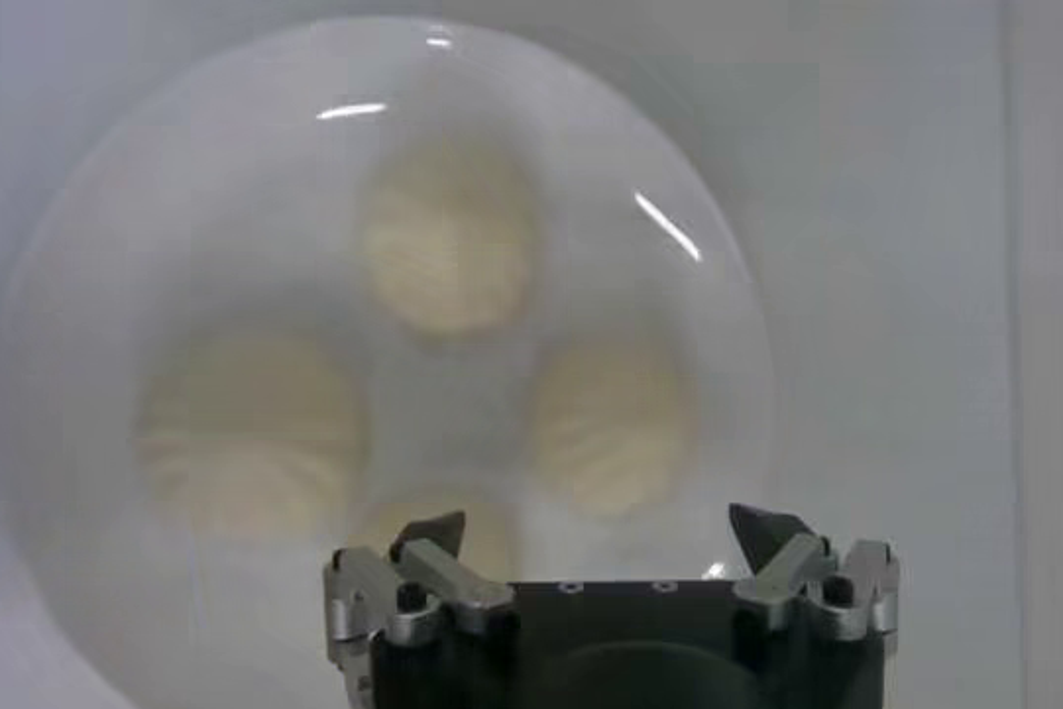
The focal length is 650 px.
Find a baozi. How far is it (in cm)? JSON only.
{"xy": [450, 236], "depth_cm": 29.9}
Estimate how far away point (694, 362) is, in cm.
33.1
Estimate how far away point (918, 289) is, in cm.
40.7
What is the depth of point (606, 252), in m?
0.322
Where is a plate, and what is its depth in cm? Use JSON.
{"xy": [156, 236], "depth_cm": 25.2}
